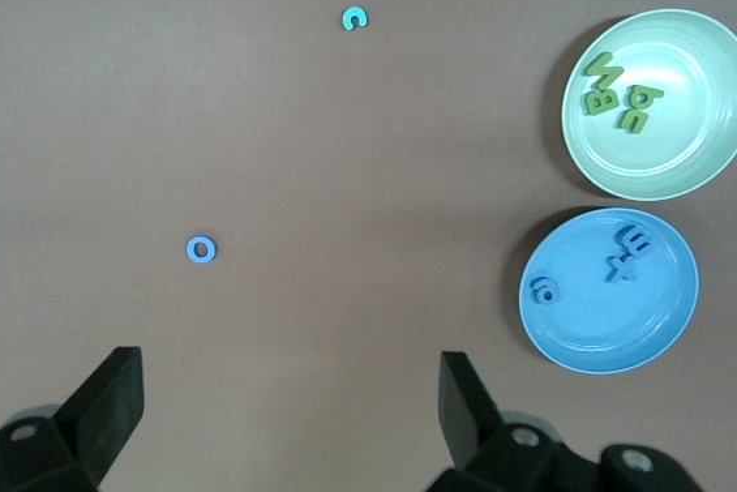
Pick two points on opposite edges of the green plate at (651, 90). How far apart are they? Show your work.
Actual span ~ 19.5 cm
Edges: (649, 12), (649, 200)
Span in the image = 200 - 12 = 188 px
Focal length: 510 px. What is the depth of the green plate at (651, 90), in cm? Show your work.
Distance = focal length * actual span / span in the image = 510 * 19.5 / 188 = 52.9 cm
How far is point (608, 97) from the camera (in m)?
0.533
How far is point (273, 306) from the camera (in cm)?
60.1
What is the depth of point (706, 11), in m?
0.526
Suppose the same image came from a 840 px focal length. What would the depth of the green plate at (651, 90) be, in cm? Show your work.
Distance = focal length * actual span / span in the image = 840 * 19.5 / 188 = 87.1 cm
